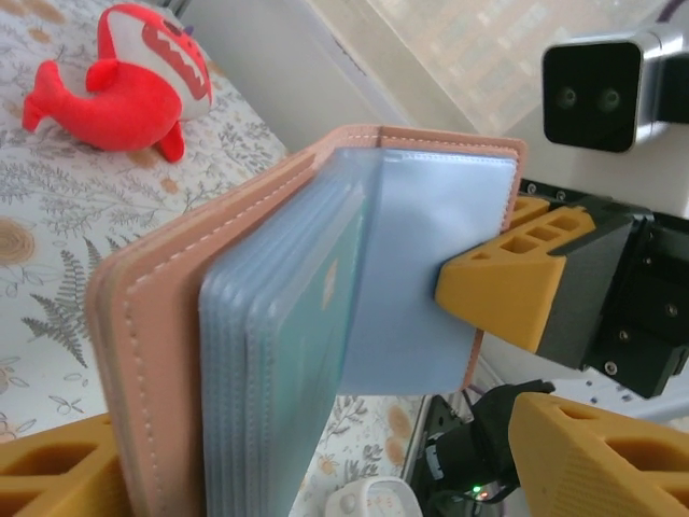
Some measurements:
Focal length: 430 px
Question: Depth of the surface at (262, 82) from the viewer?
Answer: 30.0 in

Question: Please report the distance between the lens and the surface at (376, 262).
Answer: 5.3 in

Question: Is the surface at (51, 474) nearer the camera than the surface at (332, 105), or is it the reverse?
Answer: the surface at (51, 474)

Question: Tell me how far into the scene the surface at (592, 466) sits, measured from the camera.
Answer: 2.4 in

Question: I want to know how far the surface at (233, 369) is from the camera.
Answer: 2.1 in

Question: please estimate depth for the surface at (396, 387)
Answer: 6.4 in

